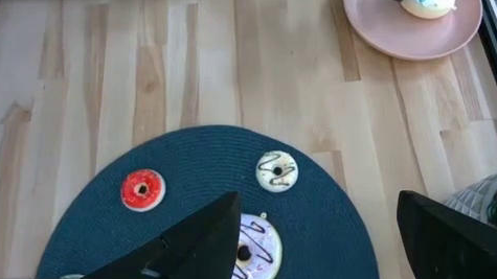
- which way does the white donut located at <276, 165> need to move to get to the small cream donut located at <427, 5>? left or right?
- Right.
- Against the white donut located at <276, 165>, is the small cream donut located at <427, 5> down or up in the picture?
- Up.
